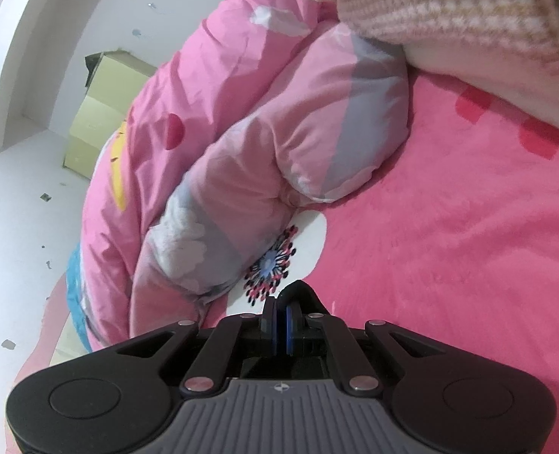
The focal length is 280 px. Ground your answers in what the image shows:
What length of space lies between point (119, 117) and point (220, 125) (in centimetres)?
186.2

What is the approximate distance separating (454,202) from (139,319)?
491 millimetres

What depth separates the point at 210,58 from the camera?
32.5 cm

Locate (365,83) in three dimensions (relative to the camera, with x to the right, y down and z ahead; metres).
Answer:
(0.091, -0.153, 0.268)

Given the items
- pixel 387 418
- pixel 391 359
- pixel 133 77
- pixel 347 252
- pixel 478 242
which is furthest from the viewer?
pixel 133 77

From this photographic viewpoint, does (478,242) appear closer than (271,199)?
Yes

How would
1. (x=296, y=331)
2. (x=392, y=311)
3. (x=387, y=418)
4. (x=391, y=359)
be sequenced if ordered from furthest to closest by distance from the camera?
(x=392, y=311) → (x=296, y=331) → (x=391, y=359) → (x=387, y=418)

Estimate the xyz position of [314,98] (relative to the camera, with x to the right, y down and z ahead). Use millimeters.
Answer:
(35, -130, 268)

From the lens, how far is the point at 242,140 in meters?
0.29

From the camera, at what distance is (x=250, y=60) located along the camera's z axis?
1.037 ft

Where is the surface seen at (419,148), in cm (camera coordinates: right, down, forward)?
(13.5, -7.7, 24.7)

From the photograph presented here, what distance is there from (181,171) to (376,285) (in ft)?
0.90

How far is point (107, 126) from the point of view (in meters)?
1.72

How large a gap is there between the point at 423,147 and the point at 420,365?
9.29 inches

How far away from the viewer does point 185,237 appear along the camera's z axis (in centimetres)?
36.0

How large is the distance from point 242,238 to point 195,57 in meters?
0.27

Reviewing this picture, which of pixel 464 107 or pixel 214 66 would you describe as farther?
pixel 214 66

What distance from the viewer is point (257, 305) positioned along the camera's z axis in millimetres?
379

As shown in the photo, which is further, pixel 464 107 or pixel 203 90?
pixel 203 90

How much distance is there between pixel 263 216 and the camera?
0.37 metres

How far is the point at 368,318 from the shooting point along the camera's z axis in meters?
0.21

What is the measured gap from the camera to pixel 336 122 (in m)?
0.27

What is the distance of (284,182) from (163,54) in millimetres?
2184
